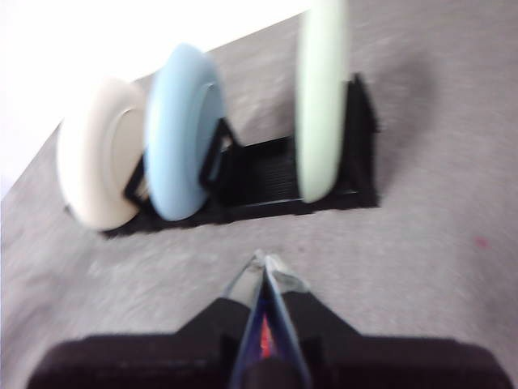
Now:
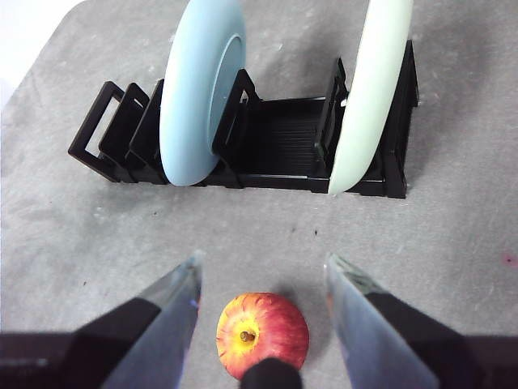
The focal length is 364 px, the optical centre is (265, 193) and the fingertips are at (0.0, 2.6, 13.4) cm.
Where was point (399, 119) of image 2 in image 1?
[357, 129]
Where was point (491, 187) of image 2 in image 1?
[455, 185]
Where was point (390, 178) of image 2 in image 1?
[362, 190]
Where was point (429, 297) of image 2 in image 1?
[414, 289]
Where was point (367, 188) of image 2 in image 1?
[343, 202]
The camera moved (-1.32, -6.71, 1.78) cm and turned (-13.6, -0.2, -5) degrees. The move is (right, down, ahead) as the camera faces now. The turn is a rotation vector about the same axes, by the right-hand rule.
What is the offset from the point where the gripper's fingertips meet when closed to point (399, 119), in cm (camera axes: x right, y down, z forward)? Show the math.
In image 1: (357, 129)
Lens distortion: small
Corrected for the turn = (357, 129) rotated by (13.6, 0.2, 5) degrees = (375, 43)
Disparity in y = 43 - 119 = -76 px
Pixels from centre = 43 - 193 = -150 px
Depth = (focal length · move down - pixels from centre · move ahead) / disparity = (364 · (-6.71) - (-150) · 1.78) / (-76) = (-2442.44 - (-267)) / (-76) = -2175.44 / (-76) = 28.6 cm
Right of the camera = (x - centre x) · depth / focal length = (399 - 265) · 28.6 / 364 = 10.5 cm
Down from the camera = (y - centre y) · depth / focal length = (119 - 193) · 28.6 / 364 = -5.8 cm
From the fingertips = (right, down, depth) - fingertips = (10.5, -5.8, 28.6) - (0.0, 2.6, 13.4) = (10.5, -8.4, 15.2) cm
Between the fingers? no
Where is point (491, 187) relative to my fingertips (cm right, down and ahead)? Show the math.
In image 1: (455, 185)
Lens distortion: small
Corrected for the turn = (455, 185) rotated by (13.6, 0.2, 5) degrees = (466, 114)
Disparity in y = 114 - 187 = -73 px
Pixels from centre = 114 - 193 = -79 px
Depth = (focal length · move down - pixels from centre · move ahead) / disparity = (364 · (-6.71) - (-79) · 1.78) / (-73) = (-2442.44 - (-140.62)) / (-73) = -2301.82 / (-73) = 31.5 cm
Right of the camera ≈ 19.4 cm
Down from the camera ≈ -0.5 cm
From the fingertips = (right, down, depth) - fingertips = (19.4, -0.5, 31.5) - (0.0, 2.6, 13.4) = (19.4, -3.1, 18.1) cm
Between the fingers? no
